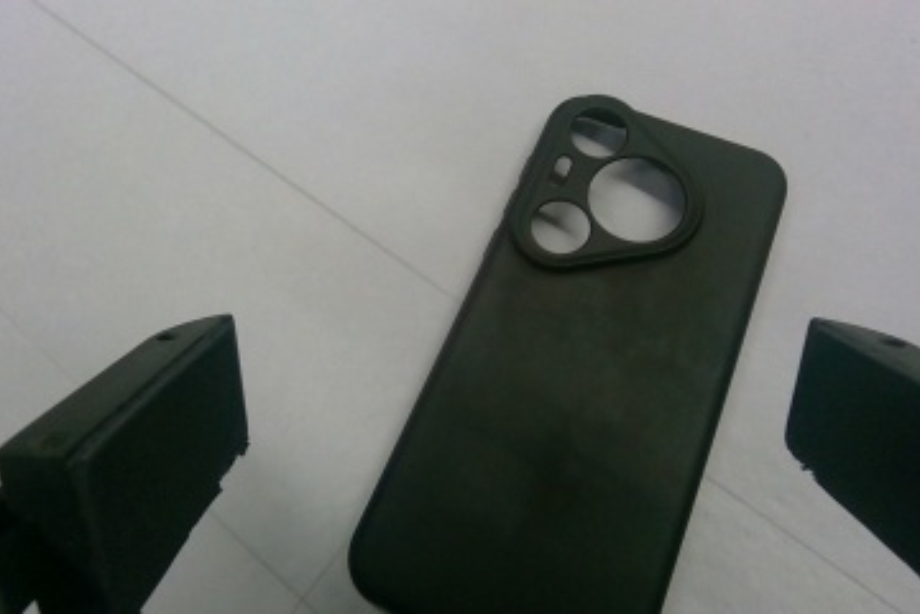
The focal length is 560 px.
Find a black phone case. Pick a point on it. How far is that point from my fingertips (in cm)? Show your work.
Where the fingertips would meet: at (505, 339), depth ≈ 11.2 cm
Black phone case: at (527, 512), depth ≈ 14.5 cm
Ahead = object depth − fingertip depth = 14.5 − 11.2 = 3.3 cm
Right of the fingertips ≈ 0.8 cm
Down from the fingertips ≈ 4.7 cm
Straight-line distance = √(ahead² + right² + down²) = √(3.3² + 0.8² + 4.7²) = 5.8 cm
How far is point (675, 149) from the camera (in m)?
0.175
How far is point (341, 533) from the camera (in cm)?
15.4
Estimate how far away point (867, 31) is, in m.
0.197
